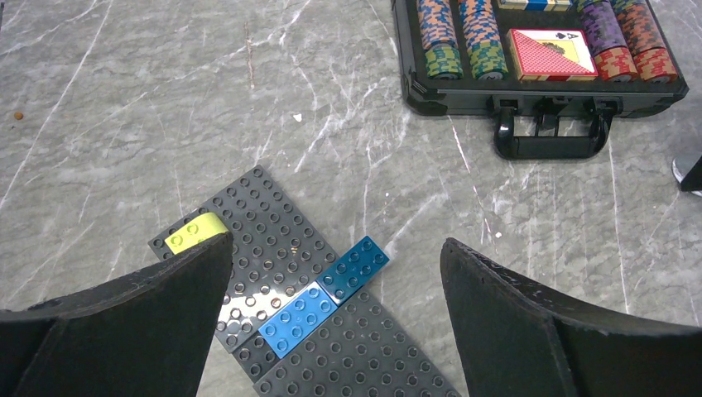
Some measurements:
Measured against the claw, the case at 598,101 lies right.
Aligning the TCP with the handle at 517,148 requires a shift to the right.
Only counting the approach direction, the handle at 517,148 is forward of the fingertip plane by twenty-two centimetres.
